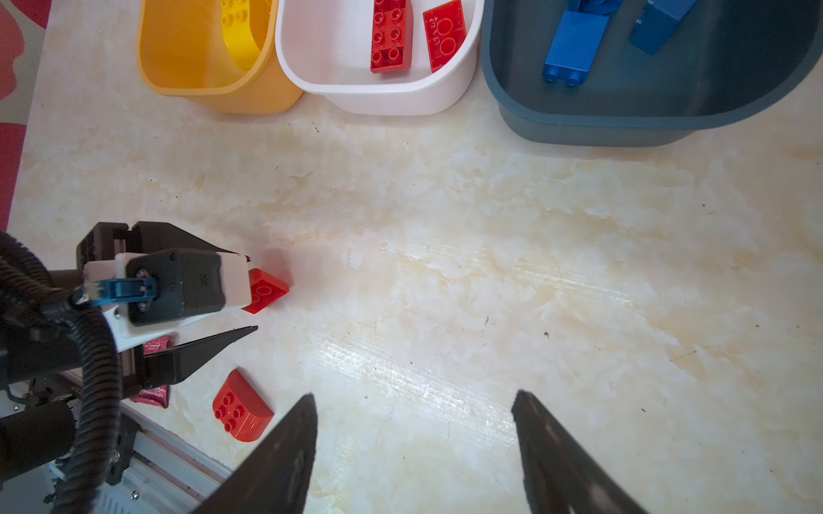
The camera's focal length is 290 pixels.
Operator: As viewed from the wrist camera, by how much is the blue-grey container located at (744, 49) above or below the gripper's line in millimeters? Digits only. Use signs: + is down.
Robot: -109
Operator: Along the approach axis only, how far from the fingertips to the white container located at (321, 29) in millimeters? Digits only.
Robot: 265
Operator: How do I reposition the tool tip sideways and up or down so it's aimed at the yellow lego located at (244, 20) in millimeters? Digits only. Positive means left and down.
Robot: (156, -143)
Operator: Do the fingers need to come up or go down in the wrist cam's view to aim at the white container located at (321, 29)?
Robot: up
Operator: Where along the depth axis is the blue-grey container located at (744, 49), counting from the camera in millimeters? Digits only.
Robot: 177
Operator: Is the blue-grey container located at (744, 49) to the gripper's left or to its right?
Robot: right
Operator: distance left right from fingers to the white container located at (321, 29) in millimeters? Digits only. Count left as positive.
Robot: 84
